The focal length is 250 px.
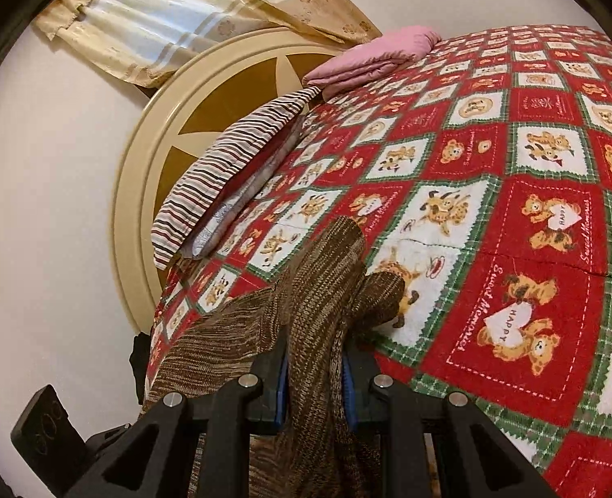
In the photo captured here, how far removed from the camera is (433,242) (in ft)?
0.529

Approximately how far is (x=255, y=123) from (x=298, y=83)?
1.999 feet

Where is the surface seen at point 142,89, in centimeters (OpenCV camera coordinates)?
(-66.5, -66.1, 69.6)

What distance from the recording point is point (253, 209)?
520 millimetres

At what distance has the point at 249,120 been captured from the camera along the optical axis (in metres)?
0.574

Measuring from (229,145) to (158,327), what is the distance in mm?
457

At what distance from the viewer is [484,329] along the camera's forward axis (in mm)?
103

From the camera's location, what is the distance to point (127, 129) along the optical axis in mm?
717

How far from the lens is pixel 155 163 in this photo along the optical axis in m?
0.750

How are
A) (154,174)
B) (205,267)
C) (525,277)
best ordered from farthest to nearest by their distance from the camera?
1. (154,174)
2. (205,267)
3. (525,277)

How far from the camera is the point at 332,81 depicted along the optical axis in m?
0.811

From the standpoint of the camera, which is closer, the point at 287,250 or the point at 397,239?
the point at 397,239

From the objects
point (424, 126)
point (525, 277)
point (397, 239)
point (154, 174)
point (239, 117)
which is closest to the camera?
point (525, 277)

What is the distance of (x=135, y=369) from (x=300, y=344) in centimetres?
93.6

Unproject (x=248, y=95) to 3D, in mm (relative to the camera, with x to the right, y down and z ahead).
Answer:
(-239, -638, 872)

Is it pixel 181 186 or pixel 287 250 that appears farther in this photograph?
pixel 181 186

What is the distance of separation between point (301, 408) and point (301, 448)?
18 millimetres

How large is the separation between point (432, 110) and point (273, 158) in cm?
40.1

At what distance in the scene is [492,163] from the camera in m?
0.161

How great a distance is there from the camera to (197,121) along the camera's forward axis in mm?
795

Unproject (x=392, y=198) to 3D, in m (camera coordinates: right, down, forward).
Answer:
(0.083, -0.050, 0.229)

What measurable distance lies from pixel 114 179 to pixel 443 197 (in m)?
0.987

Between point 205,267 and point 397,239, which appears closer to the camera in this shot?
point 397,239
